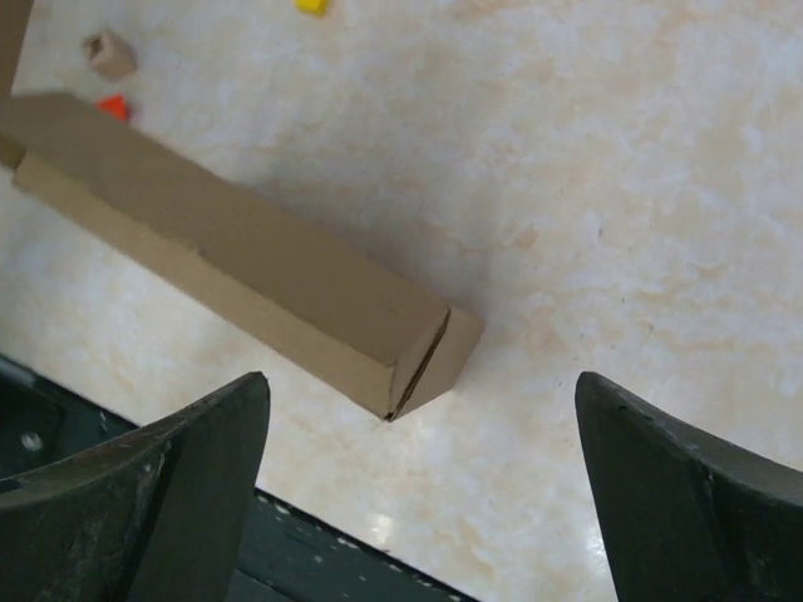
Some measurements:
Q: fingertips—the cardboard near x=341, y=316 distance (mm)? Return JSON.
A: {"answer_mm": 90}
